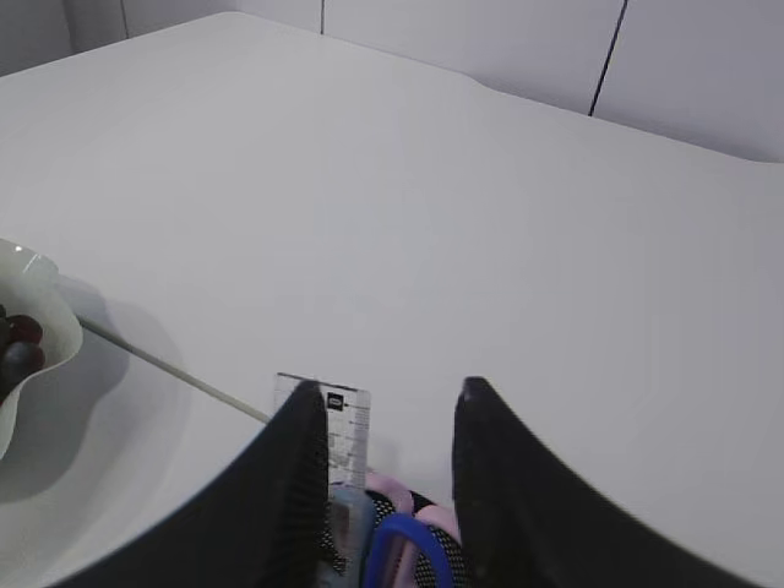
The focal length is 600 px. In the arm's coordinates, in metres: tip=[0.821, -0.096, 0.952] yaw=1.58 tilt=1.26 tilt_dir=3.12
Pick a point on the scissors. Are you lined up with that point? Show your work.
Scissors: pixel (399, 544)
Going straight down, the gripper lands at: (359, 569)
Gap right in the picture ≈ 0.012 m
Gap up in the picture ≈ 0.006 m
Picture right, in the arm's axes = (cos(yaw), sin(yaw)) = (cos(1.58), sin(1.58)) = (-0.009, 1.000)
Picture up, in the arm's axes = (-sin(yaw), cos(yaw)) = (-1.000, -0.009)
Move = gap right · picture right + gap up · picture up = 0.012 · (-0.009, 1.000) + 0.006 · (-1.000, -0.009) = (-0.006, 0.012) m
Goal = tip + move = (0.821, -0.096) + (-0.006, 0.012) = (0.815, -0.084) m
Distance to move = √((-0.006)² + 0.012²) = 0.013 m
Lined up (within 0.02 m)? 0.013 < 0.02, so yes
